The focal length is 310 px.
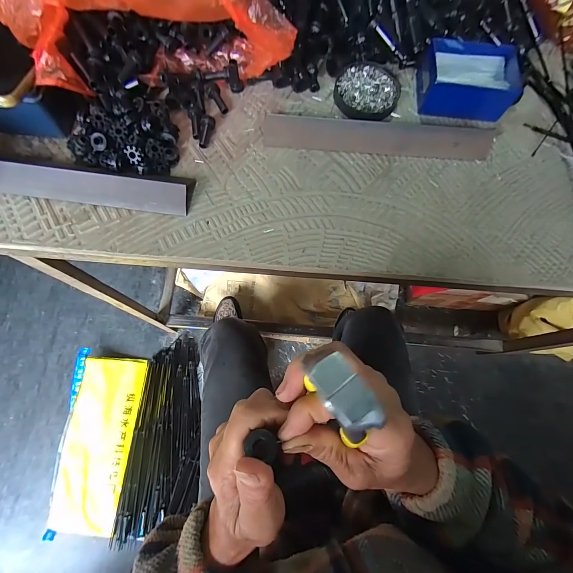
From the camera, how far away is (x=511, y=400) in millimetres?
1045

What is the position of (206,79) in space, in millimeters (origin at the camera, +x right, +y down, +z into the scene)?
(-106, -272, 419)

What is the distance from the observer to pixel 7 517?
945 millimetres

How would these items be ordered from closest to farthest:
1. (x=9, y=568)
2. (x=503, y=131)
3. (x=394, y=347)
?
(x=503, y=131) → (x=394, y=347) → (x=9, y=568)

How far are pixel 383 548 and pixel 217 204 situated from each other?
0.36 metres

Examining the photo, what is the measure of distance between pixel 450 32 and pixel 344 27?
0.482ft

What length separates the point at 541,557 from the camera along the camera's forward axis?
0.758ft

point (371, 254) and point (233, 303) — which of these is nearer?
point (371, 254)

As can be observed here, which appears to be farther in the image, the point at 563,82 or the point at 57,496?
the point at 57,496

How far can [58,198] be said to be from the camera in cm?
35.5

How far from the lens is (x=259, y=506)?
0.17 meters

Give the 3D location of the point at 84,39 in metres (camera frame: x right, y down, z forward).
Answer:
(-0.235, -0.286, 0.366)

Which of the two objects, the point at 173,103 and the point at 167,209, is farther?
the point at 173,103

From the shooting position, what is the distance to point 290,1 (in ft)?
1.38

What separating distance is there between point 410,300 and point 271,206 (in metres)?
0.97

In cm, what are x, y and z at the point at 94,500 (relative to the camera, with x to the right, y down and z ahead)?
(-58.5, 65.2, 93.0)

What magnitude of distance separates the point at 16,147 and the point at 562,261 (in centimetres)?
66.4

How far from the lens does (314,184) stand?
387 mm

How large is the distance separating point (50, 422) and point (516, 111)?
55.52 inches

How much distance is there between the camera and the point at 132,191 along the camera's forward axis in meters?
0.34

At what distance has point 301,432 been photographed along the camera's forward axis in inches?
6.87

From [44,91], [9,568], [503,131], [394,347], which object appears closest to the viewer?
[44,91]

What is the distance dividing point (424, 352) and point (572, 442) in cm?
64.9
